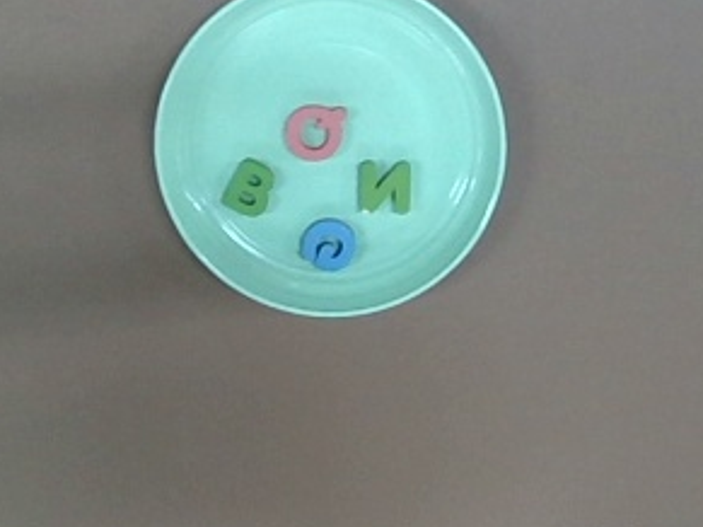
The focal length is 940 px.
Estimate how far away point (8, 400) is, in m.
0.589
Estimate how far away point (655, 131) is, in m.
0.556
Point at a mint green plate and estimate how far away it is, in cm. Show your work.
Position in the image: (349, 42)
Endpoints: (155, 145), (506, 145)
Size in the image = 506 − 155 = 351 px
Actual size ≈ 19.8 cm
Depth = focal length × actual size ÷ size in the image = 940 × 19.8 ÷ 351 = 53.0 cm
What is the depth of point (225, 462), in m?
0.605
